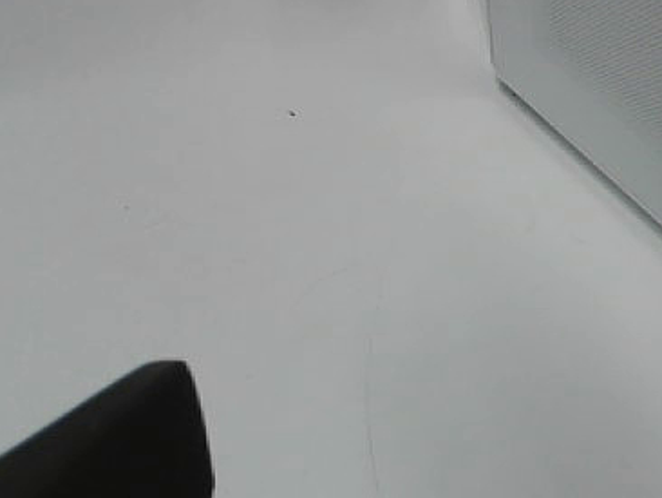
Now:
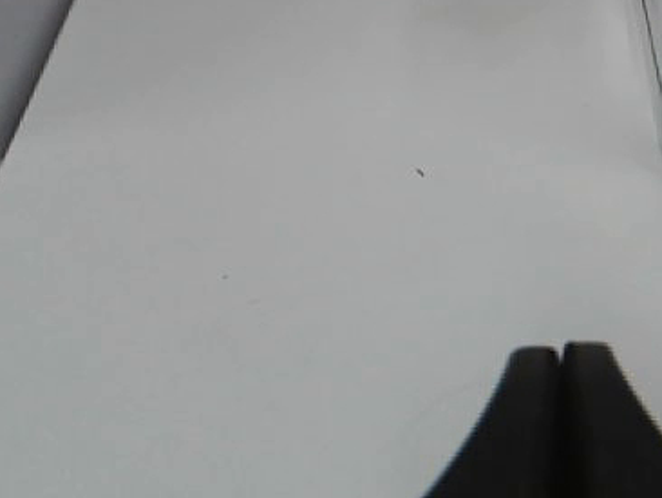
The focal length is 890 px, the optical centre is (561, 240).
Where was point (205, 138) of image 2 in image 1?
[100, 102]
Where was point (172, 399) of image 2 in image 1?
[91, 301]
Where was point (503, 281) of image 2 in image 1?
[368, 189]
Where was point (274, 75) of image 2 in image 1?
[157, 47]
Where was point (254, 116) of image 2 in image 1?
[142, 81]
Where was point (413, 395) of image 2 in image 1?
[297, 279]
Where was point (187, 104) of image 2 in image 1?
[81, 76]
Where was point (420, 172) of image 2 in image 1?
[293, 114]
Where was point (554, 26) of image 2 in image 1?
out of view
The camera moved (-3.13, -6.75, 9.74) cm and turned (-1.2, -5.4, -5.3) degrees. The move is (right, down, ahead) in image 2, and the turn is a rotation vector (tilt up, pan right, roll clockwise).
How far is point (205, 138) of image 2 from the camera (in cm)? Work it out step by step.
Match in image 1: (100, 102)
Lens distortion: small
With the camera's turn undone = (100, 102) rotated by (1.2, 5.4, 5.3) degrees = (215, 52)
Shift in y = 52 − 138 = -86 px
Pixels from centre = 52 − 240 = -188 px
Depth = (focal length × move down − pixels from centre × move ahead) / shift = (890 × (-6.75) − (-188) × 9.74) / (-86) = (-6007.5 − (-1831.12)) / (-86) = -4176.38 / (-86) = 48.6 cm
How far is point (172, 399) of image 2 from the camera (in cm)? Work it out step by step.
Match in image 1: (91, 301)
Lens distortion: small
With the camera's turn undone = (91, 301) rotated by (1.2, 5.4, 5.3) degrees = (191, 242)
Shift in y = 242 − 399 = -157 px
Pixels from centre = 242 − 240 = 2 px
Depth = (focal length × move down − pixels from centre × move ahead) / shift = (890 × (-6.75) − 2 × 9.74) / (-157) = (-6007.5 − 19.48) / (-157) = -6026.98 / (-157) = 38.4 cm
